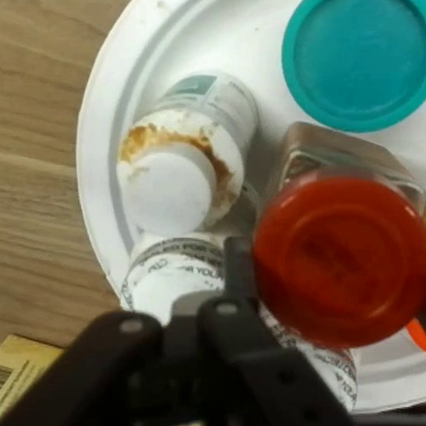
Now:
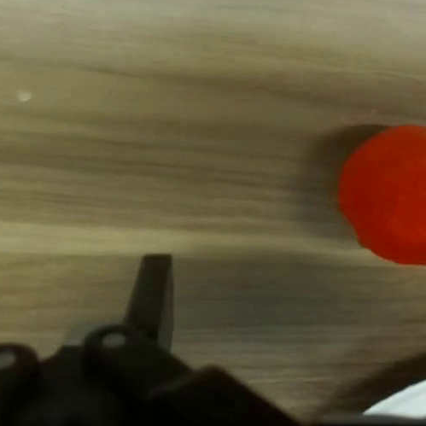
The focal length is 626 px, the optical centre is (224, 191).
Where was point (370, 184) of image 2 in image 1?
out of view
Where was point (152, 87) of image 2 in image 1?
out of view
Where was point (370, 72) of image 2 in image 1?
out of view
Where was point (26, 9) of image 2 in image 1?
out of view
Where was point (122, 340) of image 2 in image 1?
on the gripper
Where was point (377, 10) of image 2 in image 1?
out of view
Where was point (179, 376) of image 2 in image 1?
on the gripper
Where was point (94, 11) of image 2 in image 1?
out of view
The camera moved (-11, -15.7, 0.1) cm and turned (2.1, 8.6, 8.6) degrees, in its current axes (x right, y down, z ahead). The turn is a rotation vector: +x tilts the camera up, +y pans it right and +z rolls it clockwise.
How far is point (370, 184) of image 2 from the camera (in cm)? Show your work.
In image 1: out of view, so can't triangulate
Depth ≈ 18.2 cm
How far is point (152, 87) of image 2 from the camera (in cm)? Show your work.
In image 1: out of view, so can't triangulate
Depth ≈ 20.2 cm
